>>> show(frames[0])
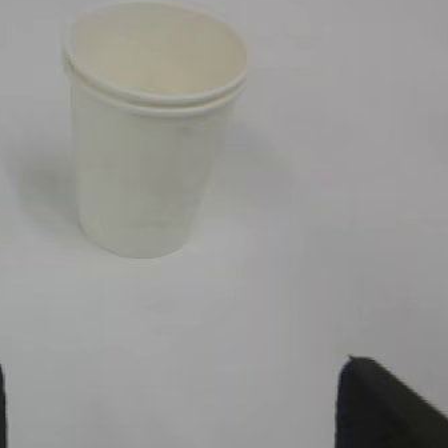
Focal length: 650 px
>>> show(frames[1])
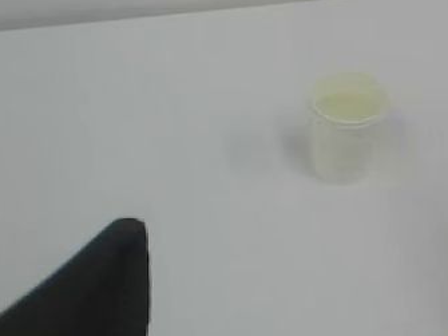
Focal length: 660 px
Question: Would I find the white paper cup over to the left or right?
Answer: right

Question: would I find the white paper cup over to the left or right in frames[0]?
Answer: left

